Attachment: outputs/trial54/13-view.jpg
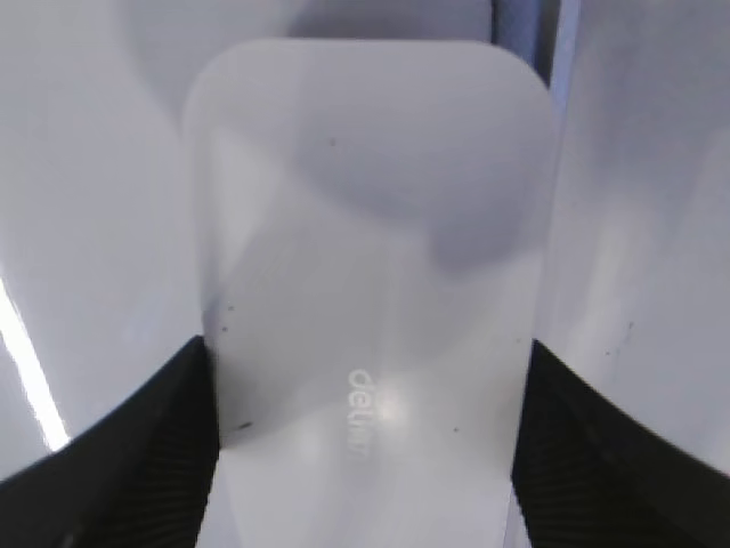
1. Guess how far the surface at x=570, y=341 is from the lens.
The surface at x=570, y=341 has a depth from the camera of 6.8 inches.
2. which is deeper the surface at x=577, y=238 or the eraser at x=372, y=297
Comparing the eraser at x=372, y=297 and the surface at x=577, y=238, the more distant object is the surface at x=577, y=238.
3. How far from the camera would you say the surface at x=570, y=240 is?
The surface at x=570, y=240 sits 6.1 inches from the camera.
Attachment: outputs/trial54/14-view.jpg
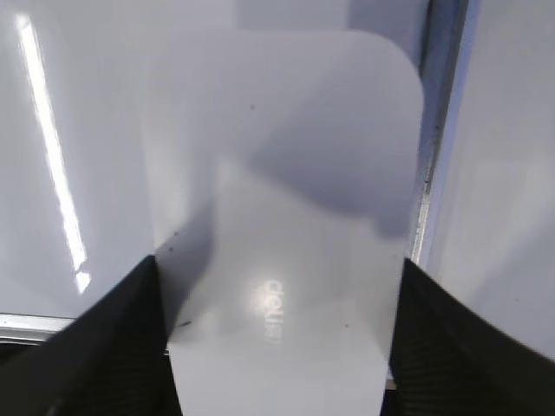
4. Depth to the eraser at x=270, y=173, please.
The camera depth at the eraser at x=270, y=173 is 3.7 inches.
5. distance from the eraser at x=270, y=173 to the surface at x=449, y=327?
Going straight from the eraser at x=270, y=173 to the surface at x=449, y=327 covers 1.9 inches.
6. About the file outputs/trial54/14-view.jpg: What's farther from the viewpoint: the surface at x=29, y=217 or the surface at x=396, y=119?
Of the surface at x=29, y=217 and the surface at x=396, y=119, the one sitting further away is the surface at x=29, y=217.
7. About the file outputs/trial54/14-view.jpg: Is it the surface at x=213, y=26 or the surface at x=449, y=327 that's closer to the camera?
Of the surface at x=449, y=327 and the surface at x=213, y=26, the one nearer the lens is the surface at x=449, y=327.
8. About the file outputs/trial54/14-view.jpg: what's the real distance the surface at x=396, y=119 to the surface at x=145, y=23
The 3D distance between the surface at x=396, y=119 and the surface at x=145, y=23 comes to 5.2 inches.
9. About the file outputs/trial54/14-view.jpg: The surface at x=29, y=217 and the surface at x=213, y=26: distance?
The actual distance between the surface at x=29, y=217 and the surface at x=213, y=26 is close to 5.5 inches.
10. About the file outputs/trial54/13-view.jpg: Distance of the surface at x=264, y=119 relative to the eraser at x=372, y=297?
The distance of the eraser at x=372, y=297 from the surface at x=264, y=119 is about 1.4 inches.
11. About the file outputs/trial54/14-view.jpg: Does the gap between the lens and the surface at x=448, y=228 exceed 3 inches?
Yes
